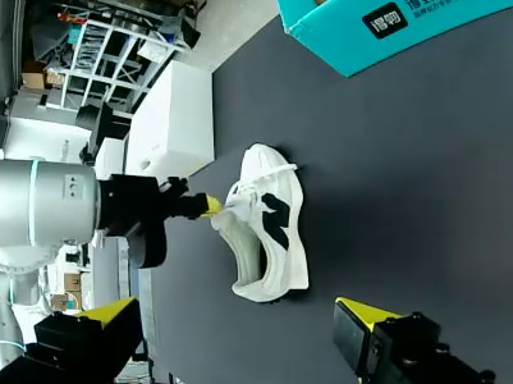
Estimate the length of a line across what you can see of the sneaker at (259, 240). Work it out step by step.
Actual size ≈ 28.0 cm
Endpoints: (253, 146), (263, 301)
Size in pixels = √((263 - 253)² + (301 - 146)²) = 155 px
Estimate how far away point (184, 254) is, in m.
0.789
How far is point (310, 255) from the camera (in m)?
0.439
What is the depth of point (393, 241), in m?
0.327
